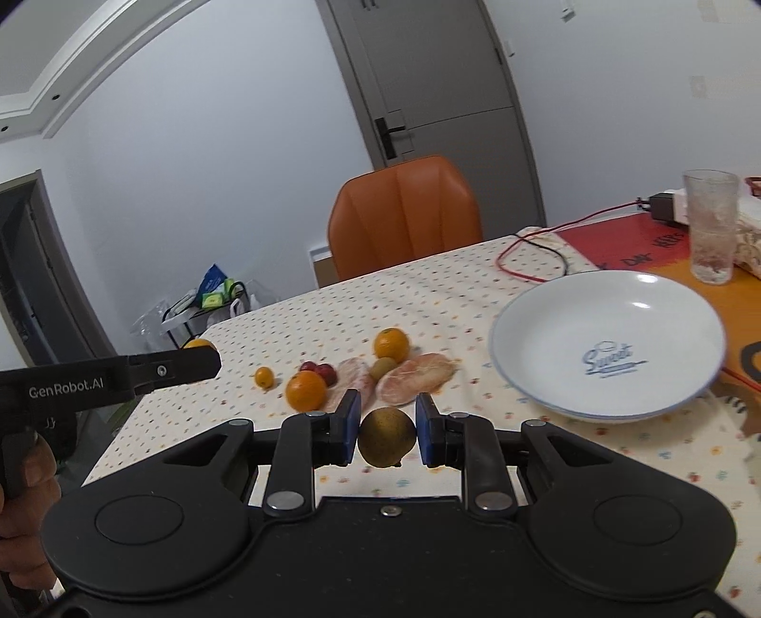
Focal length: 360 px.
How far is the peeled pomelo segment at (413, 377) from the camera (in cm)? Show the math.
Physical size ≈ 7.6 cm
Opposite edges: (377, 395), (450, 360)
Size in pixels = √((450 - 377)² + (395 - 360)²) = 81 px
Distance from the camera = focal length · physical size / size in pixels = 360 · 7.6 / 81 = 33.8 cm
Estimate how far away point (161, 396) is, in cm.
48.0
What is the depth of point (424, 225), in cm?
110.2
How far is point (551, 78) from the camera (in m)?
1.159
